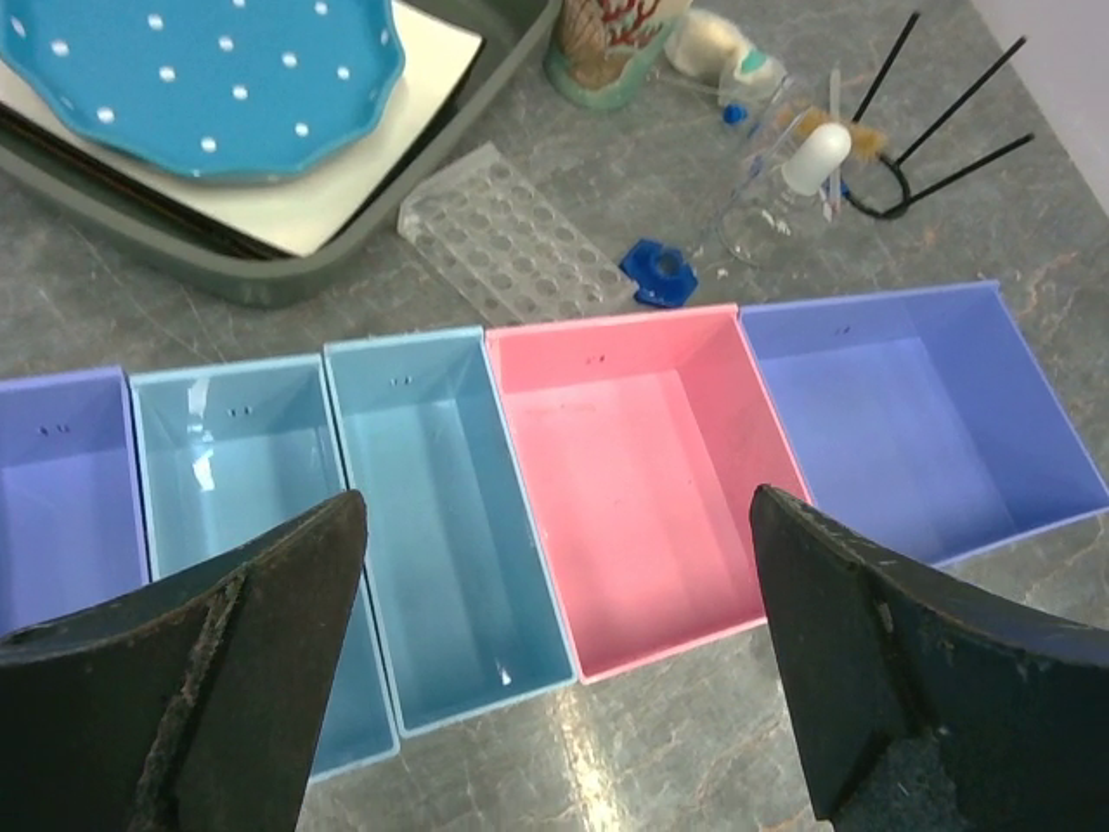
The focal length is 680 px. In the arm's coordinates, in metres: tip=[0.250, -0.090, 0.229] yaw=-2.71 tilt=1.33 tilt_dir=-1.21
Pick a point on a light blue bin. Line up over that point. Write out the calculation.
Light blue bin: at (460, 581)
Spot straight below the gripper: (437, 635)
Error right in the picture ~ 0.009 m
Error up in the picture ~ 0.028 m
Picture right, in the arm's axes = (cos(yaw), sin(yaw)) = (cos(-2.71), sin(-2.71)) = (-0.908, -0.418)
Picture up, in the arm's axes = (-sin(yaw), cos(yaw)) = (0.418, -0.908)
Move = error right * picture right + error up * picture up = 0.009 * (-0.908, -0.418) + 0.028 * (0.418, -0.908) = (0.004, -0.029) m
Goal = tip + move = (0.250, -0.090) + (0.004, -0.029) = (0.254, -0.119) m
Distance to move = sqrt(0.004**2 + (-0.029)**2) = 0.029 m
Lined up before the move (within 0.02 m)? 0.029 >= 0.02, so no
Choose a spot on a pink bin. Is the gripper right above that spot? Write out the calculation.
Pink bin: at (645, 425)
Spot straight below the gripper: (437, 635)
Error right in the picture ~ 0.117 m
Error up in the picture ~ 0.130 m
Picture right, in the arm's axes = (cos(yaw), sin(yaw)) = (cos(-2.71), sin(-2.71)) = (-0.908, -0.418)
Picture up, in the arm's axes = (-sin(yaw), cos(yaw)) = (0.418, -0.908)
Move = error right * picture right + error up * picture up = 0.117 * (-0.908, -0.418) + 0.130 * (0.418, -0.908) = (-0.052, -0.167) m
Goal = tip + move = (0.250, -0.090) + (-0.052, -0.167) = (0.198, -0.257) m
Distance to move = sqrt((-0.052)**2 + (-0.167)**2) = 0.175 m
Lined up (within 0.02 m)? 0.175 >= 0.02, so no
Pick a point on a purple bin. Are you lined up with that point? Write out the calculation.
Purple bin: at (71, 515)
Spot straight below the gripper: (437, 635)
Error right in the picture ~ -0.171 m
Error up in the picture ~ 0.046 m
Picture right, in the arm's axes = (cos(yaw), sin(yaw)) = (cos(-2.71), sin(-2.71)) = (-0.908, -0.418)
Picture up, in the arm's axes = (-sin(yaw), cos(yaw)) = (0.418, -0.908)
Move = error right * picture right + error up * picture up = -0.171 * (-0.908, -0.418) + 0.046 * (0.418, -0.908) = (0.174, 0.030) m
Goal = tip + move = (0.250, -0.090) + (0.174, 0.030) = (0.424, -0.060) m
Distance to move = sqrt(0.174**2 + 0.030**2) = 0.177 m
Lined up (within 0.02 m)? 0.177 >= 0.02, so no
